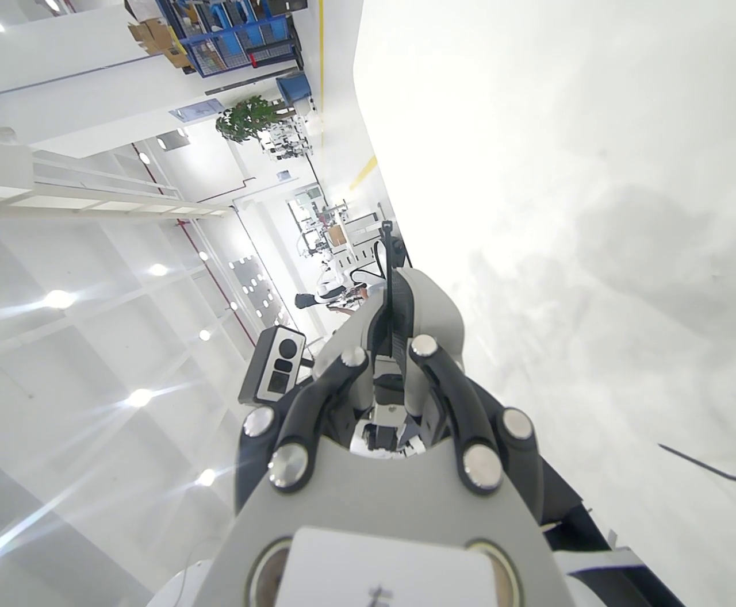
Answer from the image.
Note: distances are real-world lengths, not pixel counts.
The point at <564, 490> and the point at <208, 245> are 7.33 meters apart.
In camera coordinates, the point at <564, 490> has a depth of 0.69 meters.
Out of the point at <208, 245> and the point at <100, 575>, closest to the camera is the point at <100, 575>.
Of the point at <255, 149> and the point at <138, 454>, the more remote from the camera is the point at <255, 149>.
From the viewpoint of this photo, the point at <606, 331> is 0.17 meters away.
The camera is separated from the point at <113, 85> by 3.77 meters.
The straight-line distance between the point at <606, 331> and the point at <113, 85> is 6.31 meters.
